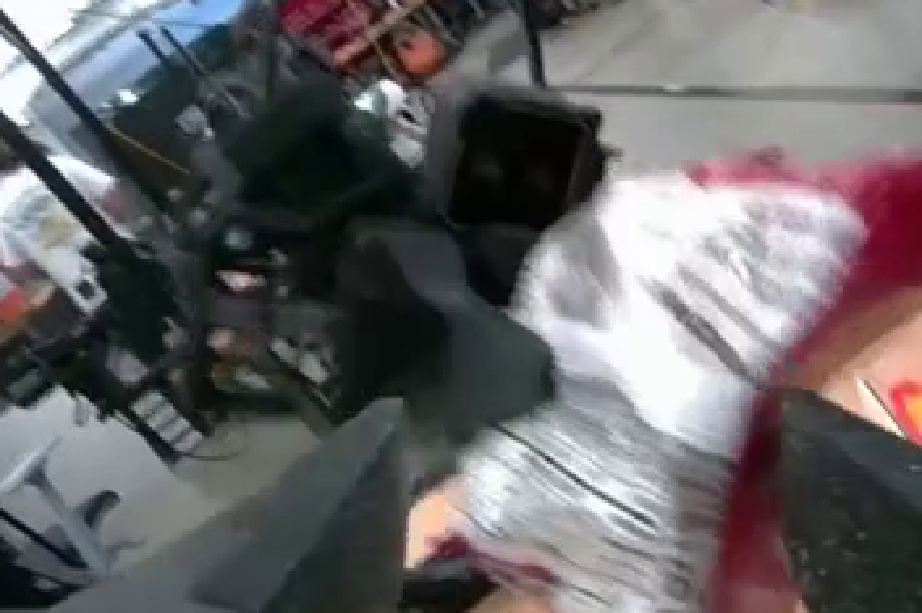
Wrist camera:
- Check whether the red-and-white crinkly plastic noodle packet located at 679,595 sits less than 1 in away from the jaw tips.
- no
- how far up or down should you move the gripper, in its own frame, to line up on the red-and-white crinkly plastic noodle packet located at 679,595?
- 1.9 in down
